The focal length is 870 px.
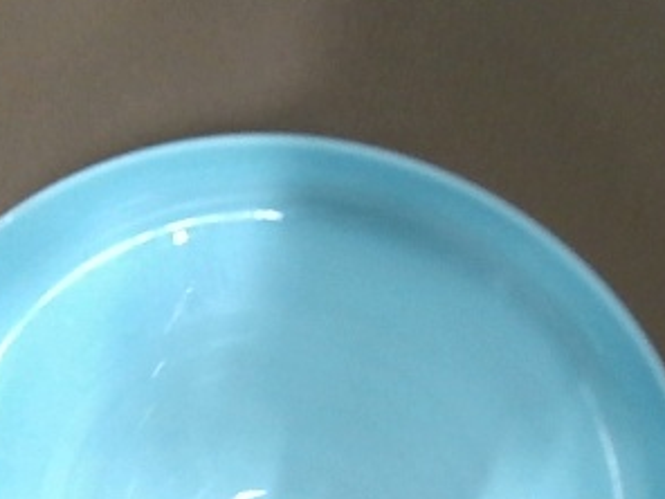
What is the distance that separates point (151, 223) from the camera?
0.612ft

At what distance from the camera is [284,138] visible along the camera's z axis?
180 mm

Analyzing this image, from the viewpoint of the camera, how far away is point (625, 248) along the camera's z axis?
0.190 metres

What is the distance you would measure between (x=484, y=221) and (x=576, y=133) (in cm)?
3.0

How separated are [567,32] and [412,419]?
0.089 m

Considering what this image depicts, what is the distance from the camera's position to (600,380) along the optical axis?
183mm

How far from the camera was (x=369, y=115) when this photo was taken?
0.630 ft

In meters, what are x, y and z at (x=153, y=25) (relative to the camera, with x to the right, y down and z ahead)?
(-0.038, -0.047, 0.194)

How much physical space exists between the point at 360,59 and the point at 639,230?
0.233 ft

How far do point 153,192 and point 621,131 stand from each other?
0.328ft

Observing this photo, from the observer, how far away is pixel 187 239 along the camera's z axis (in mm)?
187

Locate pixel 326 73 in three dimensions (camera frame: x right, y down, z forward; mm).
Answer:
(-1, -37, 192)

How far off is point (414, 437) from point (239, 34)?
0.095 metres

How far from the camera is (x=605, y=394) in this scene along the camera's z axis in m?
0.183

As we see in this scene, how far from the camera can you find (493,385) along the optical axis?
0.187 meters

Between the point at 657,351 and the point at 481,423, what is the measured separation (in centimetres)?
4.3

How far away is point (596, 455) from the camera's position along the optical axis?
0.608ft

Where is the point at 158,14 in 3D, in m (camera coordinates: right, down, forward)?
(-0.037, -0.049, 0.194)
